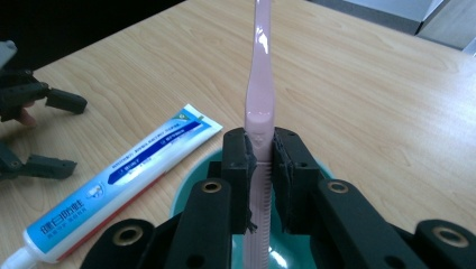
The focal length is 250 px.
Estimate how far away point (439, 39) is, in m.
1.276
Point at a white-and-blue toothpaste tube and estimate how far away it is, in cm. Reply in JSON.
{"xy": [78, 216], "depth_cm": 19.7}
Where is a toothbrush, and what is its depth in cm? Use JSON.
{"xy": [259, 140], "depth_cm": 9.1}
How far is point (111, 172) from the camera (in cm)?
22.1
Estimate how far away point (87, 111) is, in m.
0.317
